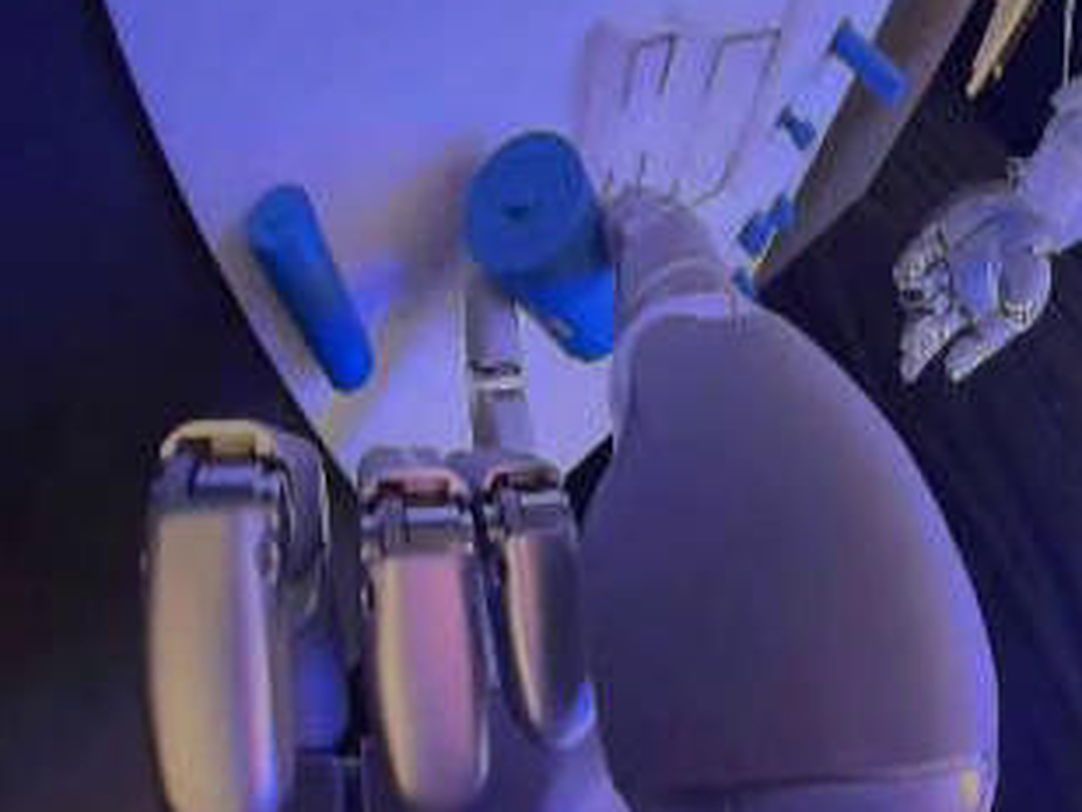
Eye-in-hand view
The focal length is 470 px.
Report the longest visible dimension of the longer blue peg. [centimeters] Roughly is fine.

approx. 4 centimeters

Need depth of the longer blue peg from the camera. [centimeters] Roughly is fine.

approx. 8 centimeters

